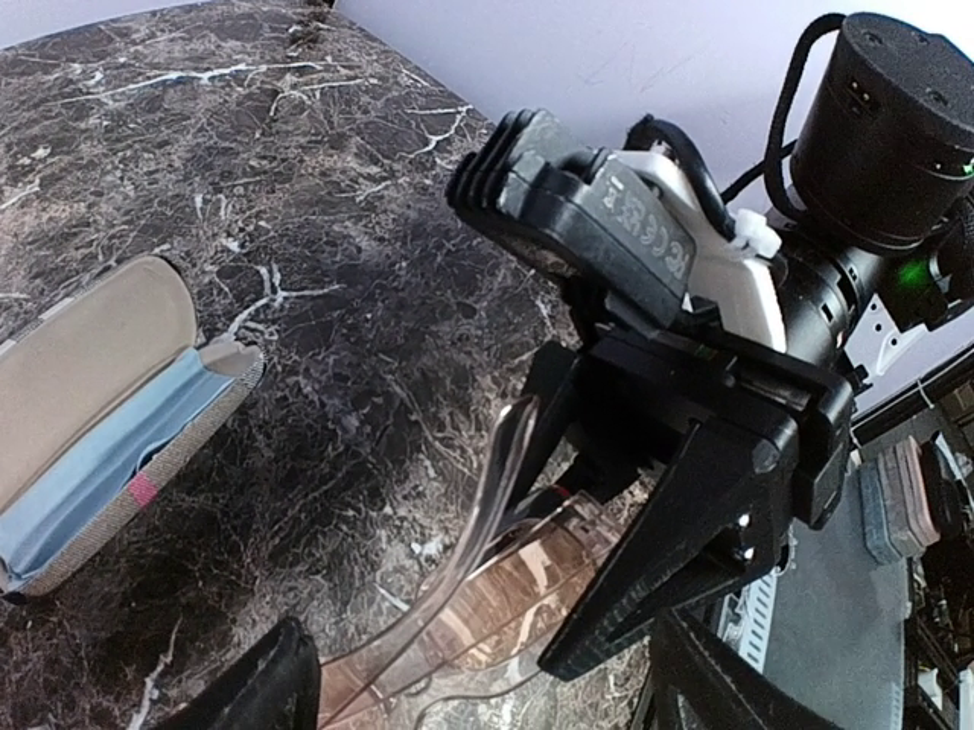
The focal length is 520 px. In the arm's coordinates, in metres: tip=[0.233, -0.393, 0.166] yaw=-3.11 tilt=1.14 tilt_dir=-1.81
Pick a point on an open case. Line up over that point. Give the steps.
Open case: at (92, 394)
Spot straight below the gripper: (310, 670)
Gap right in the image ≈ -0.126 m
Gap up in the image ≈ 0.095 m
Image right, in the arm's axes = (cos(yaw), sin(yaw)) = (cos(-3.11), sin(-3.11)) = (-1.000, -0.032)
Image up, in the arm's axes = (-sin(yaw), cos(yaw)) = (0.032, -1.000)
Move = gap right × image right + gap up × image up = -0.126 × (-1.000, -0.032) + 0.095 × (0.032, -1.000) = (0.129, -0.091) m
New position = tip + move = (0.233, -0.393) + (0.129, -0.091) = (0.362, -0.484) m
Length of the move = √(0.129² + (-0.091)²) = 0.158 m
Lined up to begin with (within 0.02 m)? 0.158 ≥ 0.02, so no
